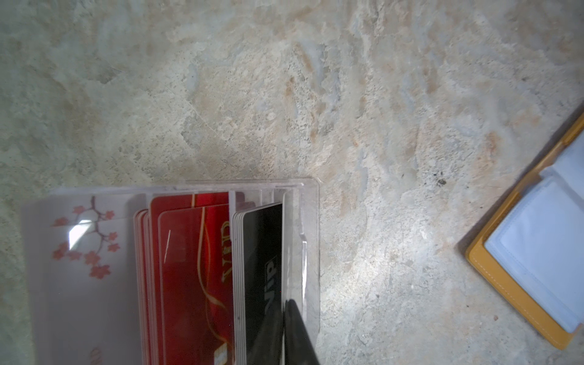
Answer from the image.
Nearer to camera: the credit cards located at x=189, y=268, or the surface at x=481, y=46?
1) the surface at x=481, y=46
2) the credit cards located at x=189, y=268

2

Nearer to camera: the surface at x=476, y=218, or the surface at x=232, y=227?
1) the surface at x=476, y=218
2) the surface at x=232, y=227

2

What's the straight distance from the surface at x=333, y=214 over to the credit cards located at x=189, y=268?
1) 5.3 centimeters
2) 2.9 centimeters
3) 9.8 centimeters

3

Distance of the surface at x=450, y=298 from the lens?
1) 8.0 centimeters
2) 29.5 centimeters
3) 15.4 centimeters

3

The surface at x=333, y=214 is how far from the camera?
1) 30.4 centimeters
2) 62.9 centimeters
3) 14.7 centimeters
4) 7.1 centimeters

3

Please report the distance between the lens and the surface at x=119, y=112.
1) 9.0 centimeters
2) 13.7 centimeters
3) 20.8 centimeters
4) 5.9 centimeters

2

